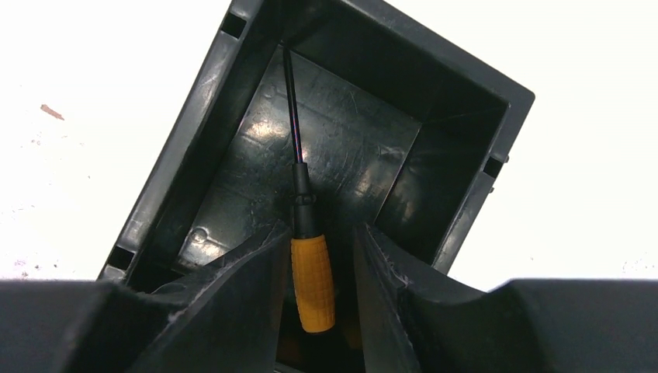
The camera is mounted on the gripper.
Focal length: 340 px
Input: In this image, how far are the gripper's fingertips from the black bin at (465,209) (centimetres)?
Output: 6.1 centimetres
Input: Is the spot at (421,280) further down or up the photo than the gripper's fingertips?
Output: Down
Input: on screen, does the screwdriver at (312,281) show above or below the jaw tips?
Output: Below
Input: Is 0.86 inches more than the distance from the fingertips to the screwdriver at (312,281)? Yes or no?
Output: No
